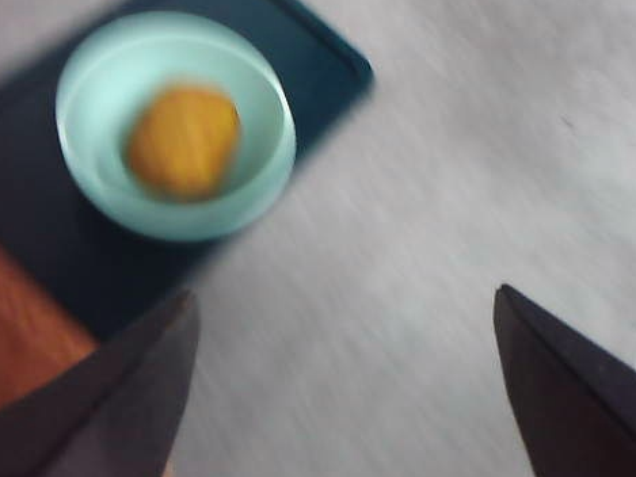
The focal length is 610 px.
(1) Can I get the width of the bowl?
Solution: 0.125 meters.
(2) Give the depth of the bowl relative to the camera.
Solution: 0.370 meters.
